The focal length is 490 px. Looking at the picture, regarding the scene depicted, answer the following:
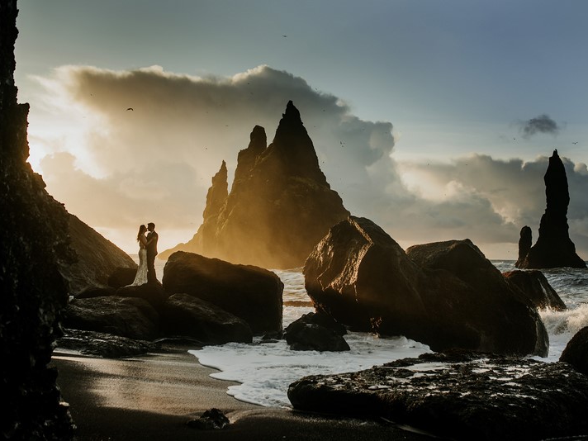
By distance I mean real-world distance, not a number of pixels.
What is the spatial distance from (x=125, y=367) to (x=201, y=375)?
1.03 m

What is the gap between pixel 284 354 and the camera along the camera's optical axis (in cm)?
966

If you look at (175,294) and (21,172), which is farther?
(175,294)

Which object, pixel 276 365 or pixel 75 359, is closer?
pixel 75 359

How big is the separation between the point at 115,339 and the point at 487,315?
8.44 m

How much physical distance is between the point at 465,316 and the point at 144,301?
7688 mm

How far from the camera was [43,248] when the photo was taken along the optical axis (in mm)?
2654

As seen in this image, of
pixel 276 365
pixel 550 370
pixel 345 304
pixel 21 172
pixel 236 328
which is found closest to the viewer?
pixel 21 172

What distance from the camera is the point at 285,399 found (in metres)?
5.53

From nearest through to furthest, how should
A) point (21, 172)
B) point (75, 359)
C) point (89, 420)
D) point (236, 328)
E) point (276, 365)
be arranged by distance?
point (21, 172) < point (89, 420) < point (75, 359) < point (276, 365) < point (236, 328)

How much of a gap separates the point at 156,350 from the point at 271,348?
98.8 inches

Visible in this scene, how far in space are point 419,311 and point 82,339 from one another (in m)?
7.57

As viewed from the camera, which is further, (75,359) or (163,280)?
(163,280)

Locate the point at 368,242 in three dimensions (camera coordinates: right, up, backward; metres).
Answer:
(1.97, -0.58, -12.97)

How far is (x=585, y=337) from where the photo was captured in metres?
7.02

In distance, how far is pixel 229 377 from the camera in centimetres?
706

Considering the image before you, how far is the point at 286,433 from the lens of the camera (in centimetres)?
381

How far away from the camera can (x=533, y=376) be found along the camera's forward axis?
514cm

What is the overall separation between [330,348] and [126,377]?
17.6 ft

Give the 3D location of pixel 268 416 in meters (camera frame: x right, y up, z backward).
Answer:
(-0.22, -1.74, -4.38)

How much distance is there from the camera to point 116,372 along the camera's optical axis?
6170 mm

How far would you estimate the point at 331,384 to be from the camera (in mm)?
4941

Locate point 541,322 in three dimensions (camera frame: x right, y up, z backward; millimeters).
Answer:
(6136, -2532, -12080)
